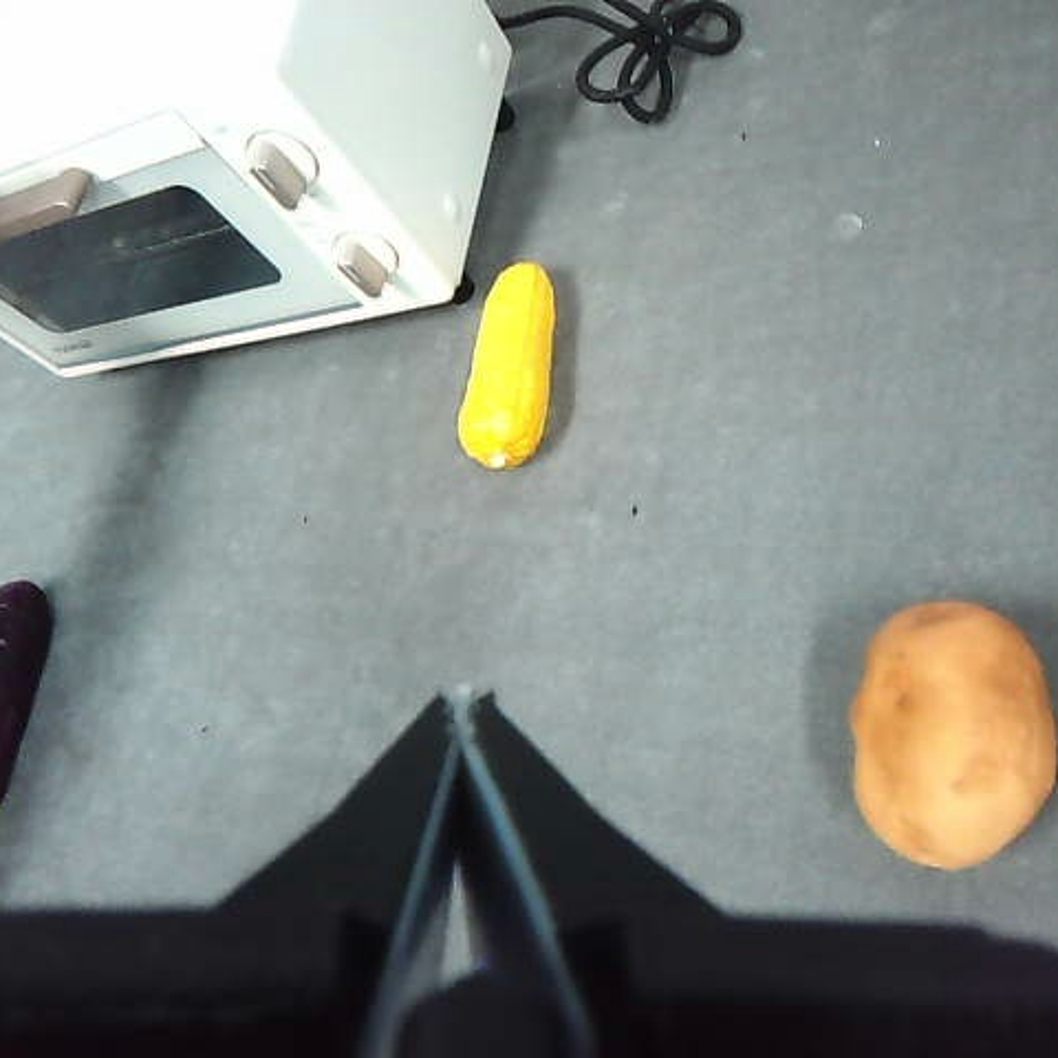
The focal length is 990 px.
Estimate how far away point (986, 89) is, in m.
0.49
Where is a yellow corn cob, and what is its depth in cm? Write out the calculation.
Pixel: (508, 362)
Opposite edges: (473, 357), (551, 373)
Size in pixels = √((551 - 473)² + (373 - 357)²) = 80 px
Real size ≈ 4.3 cm
Depth = focal length · real size / size in pixels = 990 · 4.3 / 80 = 53.2 cm
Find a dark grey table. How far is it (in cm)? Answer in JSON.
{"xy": [695, 549], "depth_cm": 46.6}
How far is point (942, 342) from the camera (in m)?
0.45
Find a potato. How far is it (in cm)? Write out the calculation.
Pixel: (953, 732)
Opposite edges: (954, 600), (954, 869)
Size in pixels = 869 - 600 = 269 px
Real size ≈ 9.1 cm
Depth = focal length · real size / size in pixels = 990 · 9.1 / 269 = 33.5 cm
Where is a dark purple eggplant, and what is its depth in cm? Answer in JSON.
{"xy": [1, 699], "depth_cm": 63.2}
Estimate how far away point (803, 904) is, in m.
0.38
